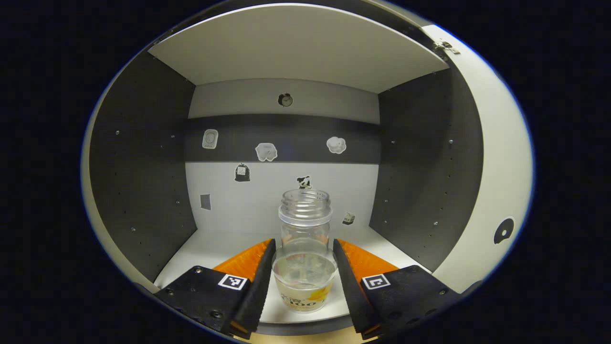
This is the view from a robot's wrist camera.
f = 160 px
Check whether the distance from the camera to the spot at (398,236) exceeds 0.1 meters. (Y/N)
Y
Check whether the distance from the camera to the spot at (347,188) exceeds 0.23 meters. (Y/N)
Y
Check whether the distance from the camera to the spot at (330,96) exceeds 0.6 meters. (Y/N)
N
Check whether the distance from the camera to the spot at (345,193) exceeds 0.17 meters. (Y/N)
Y
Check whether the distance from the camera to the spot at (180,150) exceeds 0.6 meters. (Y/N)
N
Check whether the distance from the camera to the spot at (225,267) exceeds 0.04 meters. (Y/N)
Y
